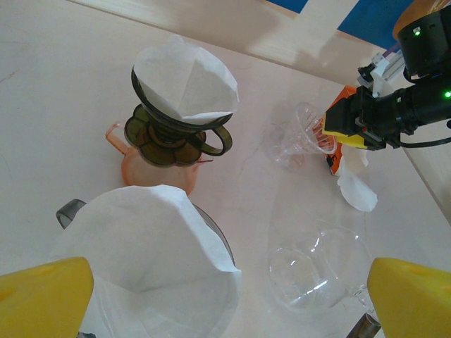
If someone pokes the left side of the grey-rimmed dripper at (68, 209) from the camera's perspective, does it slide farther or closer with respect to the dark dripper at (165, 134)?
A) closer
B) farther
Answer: A
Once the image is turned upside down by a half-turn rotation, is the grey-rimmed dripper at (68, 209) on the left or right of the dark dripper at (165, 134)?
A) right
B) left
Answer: A
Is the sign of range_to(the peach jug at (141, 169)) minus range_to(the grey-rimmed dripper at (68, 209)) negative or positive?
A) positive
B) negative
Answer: A
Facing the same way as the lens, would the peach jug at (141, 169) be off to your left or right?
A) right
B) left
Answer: B
